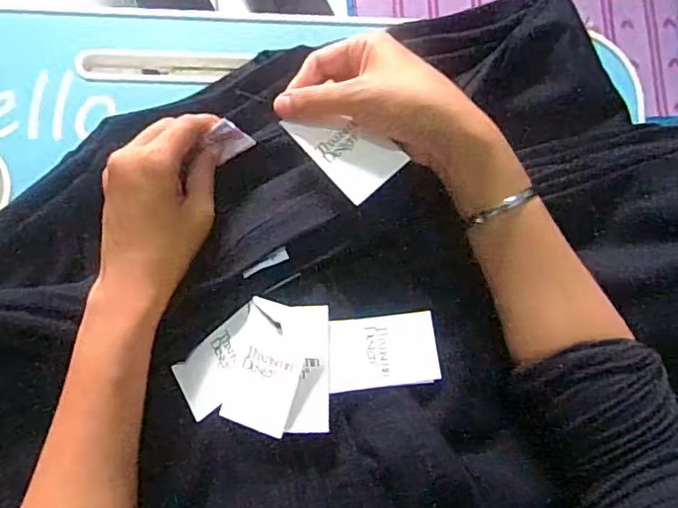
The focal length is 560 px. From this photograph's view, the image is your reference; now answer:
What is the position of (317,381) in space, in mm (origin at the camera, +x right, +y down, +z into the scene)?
(-14, 82, 350)

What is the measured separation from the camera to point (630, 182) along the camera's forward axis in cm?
40.0

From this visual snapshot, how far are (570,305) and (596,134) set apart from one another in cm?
13.8

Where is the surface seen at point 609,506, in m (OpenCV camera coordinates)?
(0.151, 0.141, 0.299)

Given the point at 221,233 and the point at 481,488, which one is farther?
the point at 221,233

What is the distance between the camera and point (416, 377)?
1.179 ft

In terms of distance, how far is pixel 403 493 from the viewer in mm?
348

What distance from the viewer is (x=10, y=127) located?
0.43m

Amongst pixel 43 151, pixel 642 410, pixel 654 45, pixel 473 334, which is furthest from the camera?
pixel 654 45

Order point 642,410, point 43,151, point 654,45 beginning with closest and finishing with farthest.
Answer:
point 642,410
point 43,151
point 654,45

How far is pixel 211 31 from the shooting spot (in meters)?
0.46

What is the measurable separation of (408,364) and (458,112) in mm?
158

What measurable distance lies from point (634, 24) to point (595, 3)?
0.06 meters

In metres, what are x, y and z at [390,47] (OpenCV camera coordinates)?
(0.033, -0.128, 0.363)

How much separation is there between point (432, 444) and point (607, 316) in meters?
0.13

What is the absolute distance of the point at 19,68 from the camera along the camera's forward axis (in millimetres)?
435

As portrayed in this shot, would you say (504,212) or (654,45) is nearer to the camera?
(504,212)

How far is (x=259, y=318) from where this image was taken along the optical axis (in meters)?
0.36

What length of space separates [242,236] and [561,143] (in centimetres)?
23.4

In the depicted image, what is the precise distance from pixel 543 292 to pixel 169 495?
268mm

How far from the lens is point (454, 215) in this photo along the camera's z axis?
1.203 ft

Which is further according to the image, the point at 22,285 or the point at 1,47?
the point at 1,47

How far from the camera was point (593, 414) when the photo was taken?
319mm
